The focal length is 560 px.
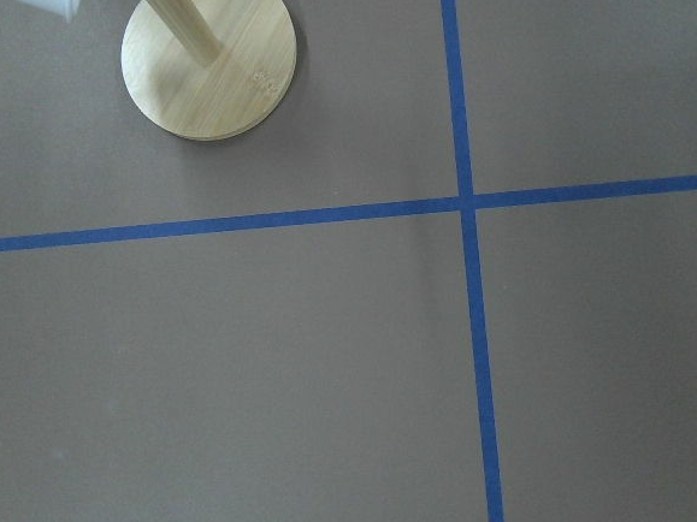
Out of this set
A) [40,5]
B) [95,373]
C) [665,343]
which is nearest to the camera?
[40,5]

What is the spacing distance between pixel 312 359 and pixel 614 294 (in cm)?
20.7

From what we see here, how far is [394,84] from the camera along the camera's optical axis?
1.297 feet

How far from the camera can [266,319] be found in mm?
392

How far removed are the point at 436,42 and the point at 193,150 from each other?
0.189 m

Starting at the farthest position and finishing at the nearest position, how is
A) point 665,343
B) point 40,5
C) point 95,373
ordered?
1. point 95,373
2. point 665,343
3. point 40,5

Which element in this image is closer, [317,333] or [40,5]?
[40,5]

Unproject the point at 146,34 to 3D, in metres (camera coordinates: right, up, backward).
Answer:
(-0.145, 0.163, -0.401)

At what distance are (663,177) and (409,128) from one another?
0.172 metres

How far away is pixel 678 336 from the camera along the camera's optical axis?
1.209 ft

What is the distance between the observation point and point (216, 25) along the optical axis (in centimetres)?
39.6

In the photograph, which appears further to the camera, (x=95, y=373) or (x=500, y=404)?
(x=95, y=373)

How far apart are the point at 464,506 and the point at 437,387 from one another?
0.263 feet

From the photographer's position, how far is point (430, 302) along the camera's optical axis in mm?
383

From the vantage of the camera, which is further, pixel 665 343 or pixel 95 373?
pixel 95 373

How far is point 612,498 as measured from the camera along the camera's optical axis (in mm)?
365

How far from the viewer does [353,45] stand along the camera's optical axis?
15.75 inches

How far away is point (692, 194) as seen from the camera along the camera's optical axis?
1.226 ft

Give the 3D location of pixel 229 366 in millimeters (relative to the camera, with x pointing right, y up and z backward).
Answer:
(-84, -74, -392)

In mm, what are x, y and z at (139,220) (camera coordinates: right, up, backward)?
(-152, 29, -405)

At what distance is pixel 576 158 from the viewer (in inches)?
15.03

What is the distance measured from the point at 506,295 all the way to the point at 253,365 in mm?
180

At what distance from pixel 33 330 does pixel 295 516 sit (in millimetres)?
232
